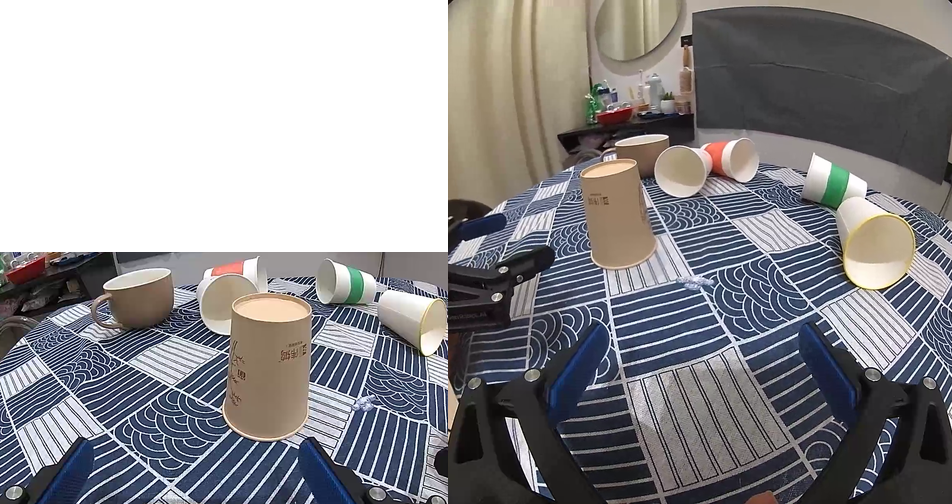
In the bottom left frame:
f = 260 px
Seen from the camera, the round table at (1,388) lies at a depth of 27.1 cm.
The true width of the brown paper cup at (268,368) is 5.5 cm.
Measured from the camera, the farther of the tan mug at (139,297) and the brown paper cup at (268,368) is the tan mug.
